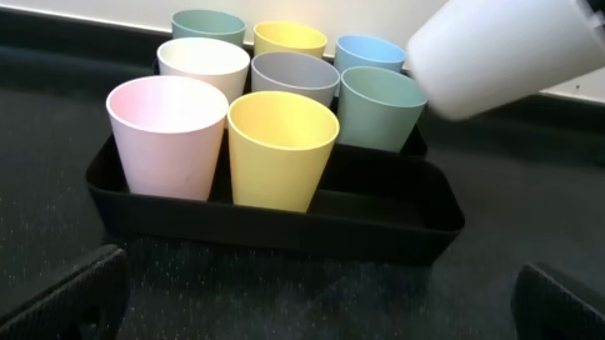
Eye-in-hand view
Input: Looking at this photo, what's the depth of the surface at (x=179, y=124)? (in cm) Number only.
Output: 29.6
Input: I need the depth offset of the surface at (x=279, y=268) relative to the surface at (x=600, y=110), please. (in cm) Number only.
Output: -24.2
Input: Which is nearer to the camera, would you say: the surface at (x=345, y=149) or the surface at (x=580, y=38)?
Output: surface at (x=580, y=38)
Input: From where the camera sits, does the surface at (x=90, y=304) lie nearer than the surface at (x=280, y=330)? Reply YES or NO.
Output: YES
